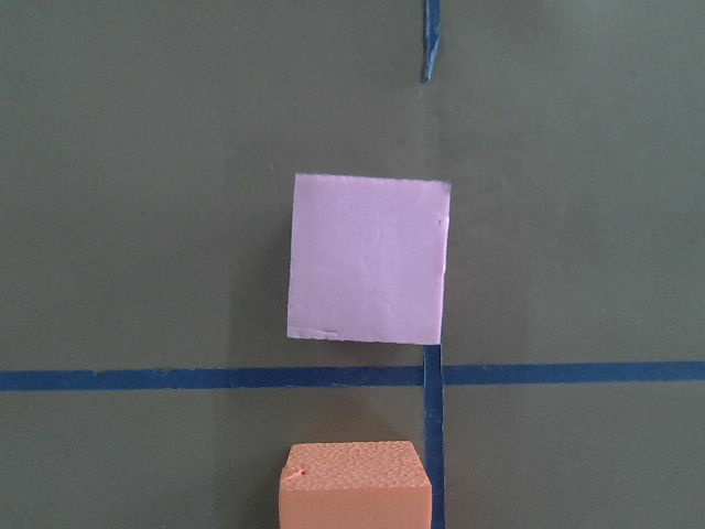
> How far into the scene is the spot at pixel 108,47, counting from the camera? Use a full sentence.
Measured from the camera, the spot at pixel 108,47 is 25.5 centimeters away.
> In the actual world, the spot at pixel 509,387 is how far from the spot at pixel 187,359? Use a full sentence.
Going straight from the spot at pixel 509,387 to the spot at pixel 187,359 covers 16.0 centimeters.
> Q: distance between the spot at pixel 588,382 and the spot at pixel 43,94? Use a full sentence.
The spot at pixel 588,382 and the spot at pixel 43,94 are 30.8 centimeters apart.
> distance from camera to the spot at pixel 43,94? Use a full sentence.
Relative to the camera, the spot at pixel 43,94 sits at a depth of 25.4 centimeters.
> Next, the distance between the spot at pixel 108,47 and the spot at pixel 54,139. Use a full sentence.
The direct distance between the spot at pixel 108,47 and the spot at pixel 54,139 works out to 5.3 centimeters.
